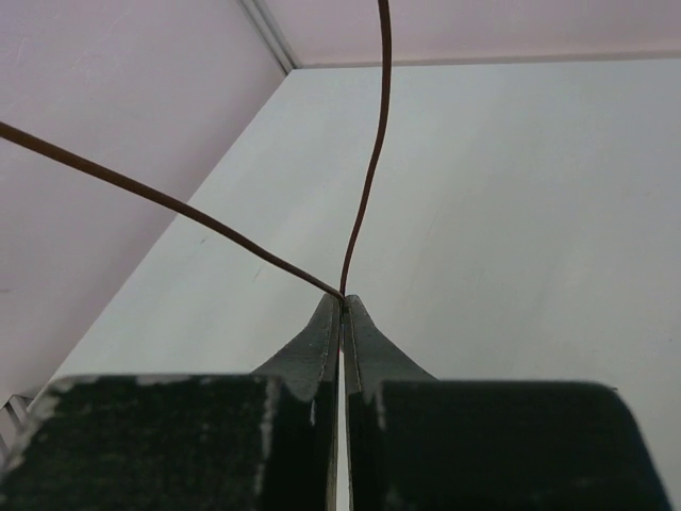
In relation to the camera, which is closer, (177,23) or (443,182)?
(443,182)

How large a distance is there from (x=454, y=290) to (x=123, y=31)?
59.5 cm

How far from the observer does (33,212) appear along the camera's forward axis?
576 mm

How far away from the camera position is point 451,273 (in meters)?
0.409

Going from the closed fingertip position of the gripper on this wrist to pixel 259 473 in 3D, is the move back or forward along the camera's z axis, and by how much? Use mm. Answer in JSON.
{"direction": "back", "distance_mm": 118}

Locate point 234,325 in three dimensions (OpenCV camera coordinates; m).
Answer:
(-0.132, 0.080, 0.497)

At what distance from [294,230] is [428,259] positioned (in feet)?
0.629

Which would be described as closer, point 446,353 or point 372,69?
point 446,353

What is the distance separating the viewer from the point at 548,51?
20.74 inches

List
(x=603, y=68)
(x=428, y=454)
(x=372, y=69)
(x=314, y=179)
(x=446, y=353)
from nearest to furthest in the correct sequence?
(x=428, y=454) < (x=446, y=353) < (x=603, y=68) < (x=314, y=179) < (x=372, y=69)

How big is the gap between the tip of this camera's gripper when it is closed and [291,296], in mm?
340

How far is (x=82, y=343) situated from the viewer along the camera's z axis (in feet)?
2.013

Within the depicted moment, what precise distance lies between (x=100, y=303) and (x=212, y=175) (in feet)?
0.917

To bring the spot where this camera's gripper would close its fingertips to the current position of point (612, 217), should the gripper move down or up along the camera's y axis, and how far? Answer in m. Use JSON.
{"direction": "up", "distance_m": 0.053}

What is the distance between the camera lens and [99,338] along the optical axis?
601 millimetres

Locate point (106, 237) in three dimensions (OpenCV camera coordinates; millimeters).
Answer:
(-381, -33, 660)

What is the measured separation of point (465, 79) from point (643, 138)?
24.0 cm

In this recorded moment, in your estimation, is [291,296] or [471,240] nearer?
[471,240]

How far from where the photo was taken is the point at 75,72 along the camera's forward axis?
1.867 feet

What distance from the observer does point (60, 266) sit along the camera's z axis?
0.619 m

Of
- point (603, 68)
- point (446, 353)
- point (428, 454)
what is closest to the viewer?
point (428, 454)

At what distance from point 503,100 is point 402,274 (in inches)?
10.19

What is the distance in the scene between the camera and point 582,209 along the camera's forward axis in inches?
15.18

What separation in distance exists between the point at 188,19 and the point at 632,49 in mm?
630

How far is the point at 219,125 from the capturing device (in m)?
0.756

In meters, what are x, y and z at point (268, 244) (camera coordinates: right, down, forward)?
(-0.101, -0.018, 0.548)

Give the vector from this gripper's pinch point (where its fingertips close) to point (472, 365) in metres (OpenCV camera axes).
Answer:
(0.110, 0.074, 0.203)
